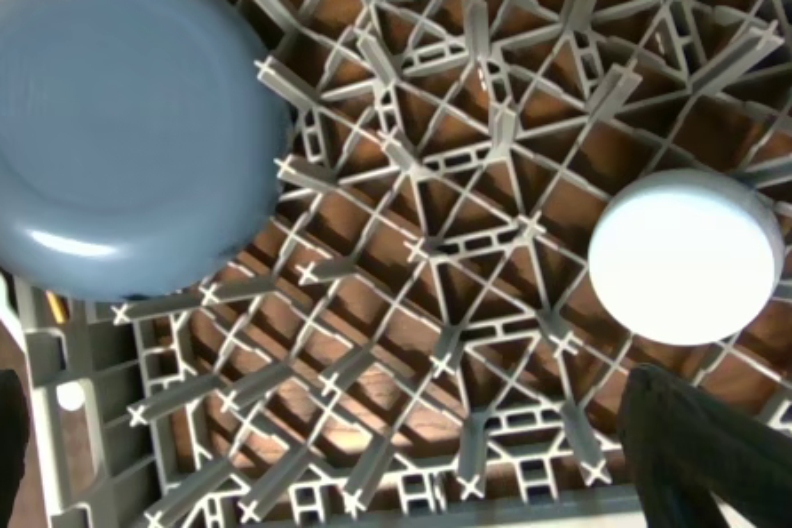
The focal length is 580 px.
Input: how much distance between gripper fingers and the blue plate at [109, 121]
Output: Around 24.0 cm
